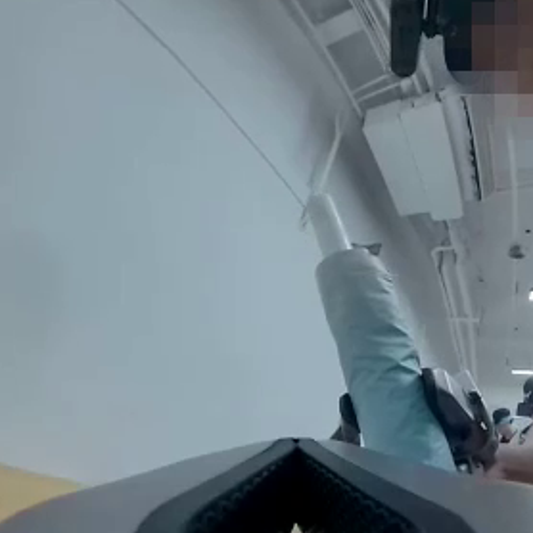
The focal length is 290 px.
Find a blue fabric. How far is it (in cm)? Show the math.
Location: (378, 355)
Edge pixels: (345, 378), (416, 355)
Size in pixels = √((416 - 345)² + (378 - 355)²) = 75 px
Real size ≈ 6.0 cm
Distance = focal length × real size / size in pixels = 290 × 6.0 / 75 = 23.2 cm
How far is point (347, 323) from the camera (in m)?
0.239
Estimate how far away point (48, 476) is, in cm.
56.4
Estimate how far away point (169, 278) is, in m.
0.911
